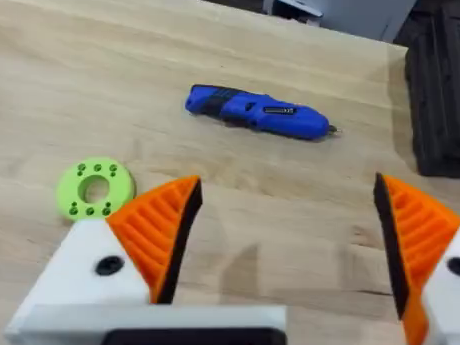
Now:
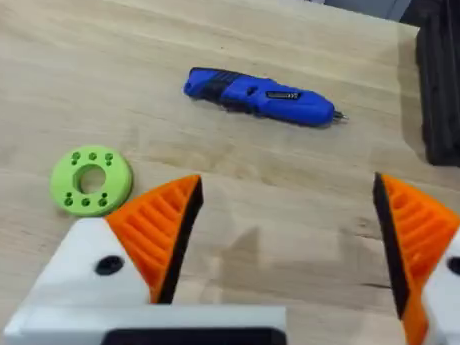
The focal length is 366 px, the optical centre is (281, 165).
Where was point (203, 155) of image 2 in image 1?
[203, 167]
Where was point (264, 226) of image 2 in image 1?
[263, 235]
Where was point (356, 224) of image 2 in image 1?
[351, 233]
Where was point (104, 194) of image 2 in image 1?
[108, 203]
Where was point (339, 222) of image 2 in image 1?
[335, 231]
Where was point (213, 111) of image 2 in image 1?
[213, 125]
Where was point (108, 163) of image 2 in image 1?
[112, 174]
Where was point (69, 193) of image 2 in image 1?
[74, 202]
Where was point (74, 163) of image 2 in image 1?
[79, 174]
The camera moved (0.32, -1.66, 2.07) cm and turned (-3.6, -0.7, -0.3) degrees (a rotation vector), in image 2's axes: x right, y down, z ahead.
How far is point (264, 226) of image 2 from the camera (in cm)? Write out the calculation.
In image 1: (263, 235)
Lens distortion: small
With the camera's turn undone = (263, 235) rotated by (3.6, 0.7, 0.3) degrees = (267, 211)
Shift in y = 211 - 226 = -15 px
Pixels from centre = 211 - 165 = 46 px
Depth = (focal length * move down - pixels from centre * move ahead) / shift = (366 * (-1.66) - 46 * 2.07) / (-15) = (-607.56 - 95.22) / (-15) = -702.78 / (-15) = 46.9 cm
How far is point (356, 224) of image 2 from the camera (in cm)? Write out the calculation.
In image 1: (351, 233)
Lens distortion: small
With the camera's turn undone = (351, 233) rotated by (3.6, 0.7, 0.3) degrees = (355, 210)
Shift in y = 210 - 224 = -14 px
Pixels from centre = 210 - 165 = 45 px
Depth = (focal length * move down - pixels from centre * move ahead) / shift = (366 * (-1.66) - 45 * 2.07) / (-14) = (-607.56 - 93.15) / (-14) = -700.71 / (-14) = 50.1 cm
